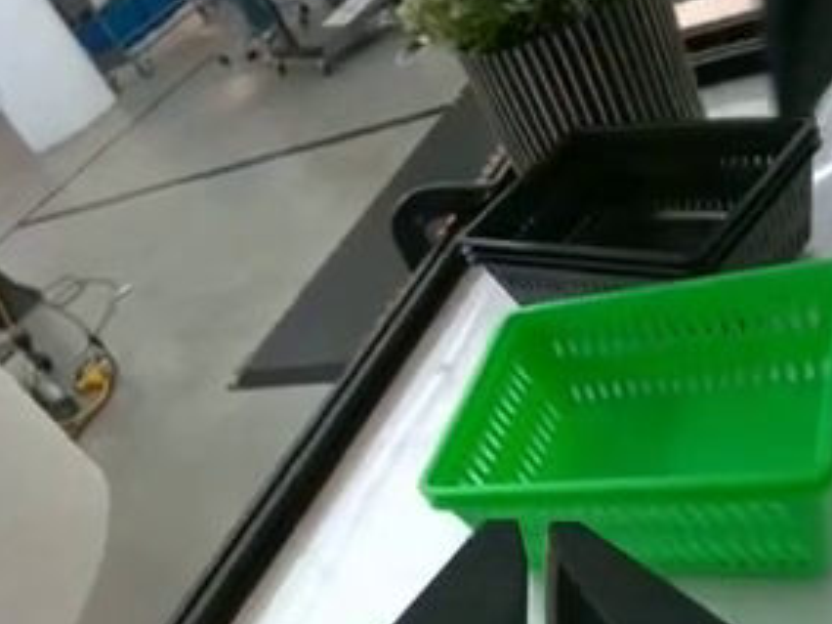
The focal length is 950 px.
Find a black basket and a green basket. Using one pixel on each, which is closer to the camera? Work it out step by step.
Black basket: pixel (651, 206), depth ~ 52.4 cm
Green basket: pixel (645, 429), depth ~ 42.6 cm
Compare the depths: 42.6 < 52.4
Answer: green basket
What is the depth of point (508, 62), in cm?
55.2
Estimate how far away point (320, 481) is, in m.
0.530
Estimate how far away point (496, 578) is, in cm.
8.8
